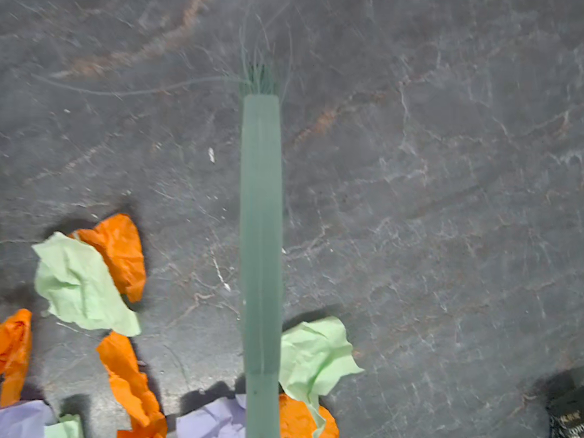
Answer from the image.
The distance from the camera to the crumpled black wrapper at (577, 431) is 299 mm.
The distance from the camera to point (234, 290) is 263 mm.
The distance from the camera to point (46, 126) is 234 mm.
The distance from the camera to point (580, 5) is 313 mm.
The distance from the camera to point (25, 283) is 233 mm.
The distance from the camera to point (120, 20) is 243 mm.
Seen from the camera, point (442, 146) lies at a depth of 293 mm.
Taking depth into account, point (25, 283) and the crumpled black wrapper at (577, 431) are 436 mm apart.
